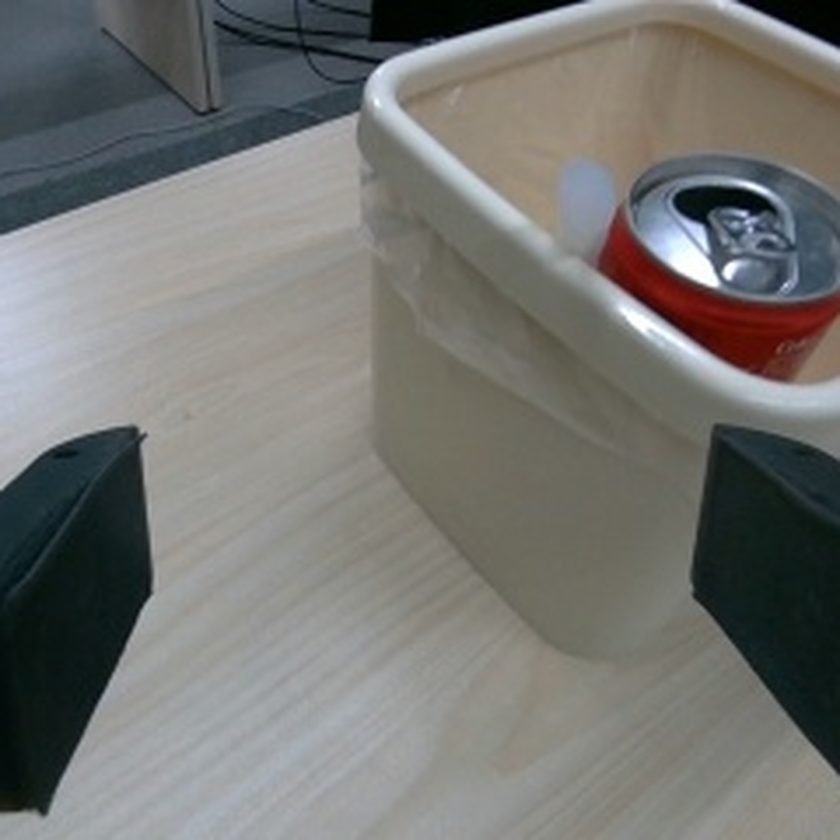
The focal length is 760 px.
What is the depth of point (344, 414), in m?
0.333
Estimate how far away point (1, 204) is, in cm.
146.8
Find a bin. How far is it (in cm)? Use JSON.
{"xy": [551, 400], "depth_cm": 19.4}
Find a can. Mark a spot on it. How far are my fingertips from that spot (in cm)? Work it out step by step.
Where the fingertips would meet: at (432, 471), depth ≈ 11.4 cm
Can: at (736, 243), depth ≈ 17.2 cm
Ahead = object depth − fingertip depth = 17.2 − 11.4 = 5.8 cm
Right of the fingertips ≈ 7.5 cm
Down from the fingertips ≈ -4.8 cm
Distance = √(ahead² + right² + down²) = √(5.8² + 7.5² + (-4.8)²) = 10.6 cm
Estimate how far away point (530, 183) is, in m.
0.292
